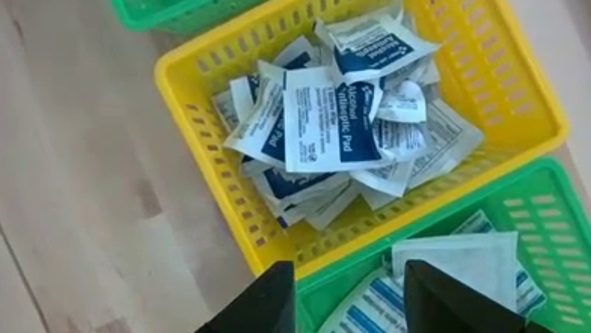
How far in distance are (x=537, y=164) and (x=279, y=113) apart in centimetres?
11.9

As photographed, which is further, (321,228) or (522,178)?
(321,228)

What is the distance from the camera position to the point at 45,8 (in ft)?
0.92

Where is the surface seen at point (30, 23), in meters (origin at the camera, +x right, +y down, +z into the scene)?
(-0.145, -0.078, 0.279)

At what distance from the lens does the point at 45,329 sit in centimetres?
26.9

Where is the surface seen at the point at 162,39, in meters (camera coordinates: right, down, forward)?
(-0.073, -0.069, 0.277)

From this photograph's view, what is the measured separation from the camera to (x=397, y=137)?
0.743 ft

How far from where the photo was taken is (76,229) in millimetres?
272

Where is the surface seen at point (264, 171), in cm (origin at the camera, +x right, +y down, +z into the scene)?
(-1.5, 0.3, 25.0)

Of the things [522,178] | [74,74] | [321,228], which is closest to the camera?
[522,178]

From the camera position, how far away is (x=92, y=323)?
0.27m

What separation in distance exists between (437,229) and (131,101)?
7.15 inches

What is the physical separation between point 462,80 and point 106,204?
0.20 metres

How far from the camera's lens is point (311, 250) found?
228 millimetres

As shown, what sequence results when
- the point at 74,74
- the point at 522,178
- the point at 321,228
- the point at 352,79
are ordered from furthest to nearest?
1. the point at 74,74
2. the point at 321,228
3. the point at 522,178
4. the point at 352,79

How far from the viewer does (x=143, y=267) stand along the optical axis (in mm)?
270

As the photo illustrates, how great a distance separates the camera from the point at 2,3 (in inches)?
11.04

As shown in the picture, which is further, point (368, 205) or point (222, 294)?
point (222, 294)

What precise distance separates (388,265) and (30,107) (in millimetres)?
213

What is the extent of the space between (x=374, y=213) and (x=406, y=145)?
3.6cm

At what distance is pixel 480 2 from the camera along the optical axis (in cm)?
22.6

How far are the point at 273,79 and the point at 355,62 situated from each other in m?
0.04
